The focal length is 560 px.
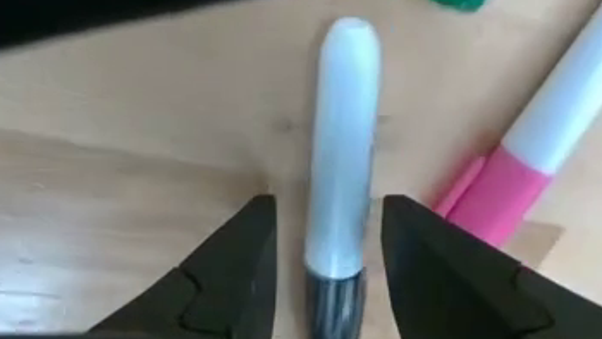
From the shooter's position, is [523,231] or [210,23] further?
[523,231]

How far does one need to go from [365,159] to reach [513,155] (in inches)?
1.37

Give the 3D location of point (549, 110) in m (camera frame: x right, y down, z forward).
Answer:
(0.050, -0.012, 0.113)

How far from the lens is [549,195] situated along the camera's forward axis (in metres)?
0.135

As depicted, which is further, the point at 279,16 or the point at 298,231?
the point at 298,231

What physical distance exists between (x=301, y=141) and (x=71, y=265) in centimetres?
5.0

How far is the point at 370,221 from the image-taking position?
0.405ft

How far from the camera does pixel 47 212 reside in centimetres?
9.9

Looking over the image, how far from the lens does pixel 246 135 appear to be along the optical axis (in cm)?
10.2

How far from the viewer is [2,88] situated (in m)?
0.084

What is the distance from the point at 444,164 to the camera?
0.120 metres

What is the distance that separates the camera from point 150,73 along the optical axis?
0.295 ft

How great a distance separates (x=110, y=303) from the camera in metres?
0.116

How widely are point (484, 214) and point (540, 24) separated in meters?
0.041

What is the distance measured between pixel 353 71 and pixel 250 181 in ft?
0.098

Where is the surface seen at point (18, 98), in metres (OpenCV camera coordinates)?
(-0.045, -0.011, 0.086)

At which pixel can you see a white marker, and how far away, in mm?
(339, 184), 105 mm

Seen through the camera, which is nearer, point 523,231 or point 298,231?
point 298,231
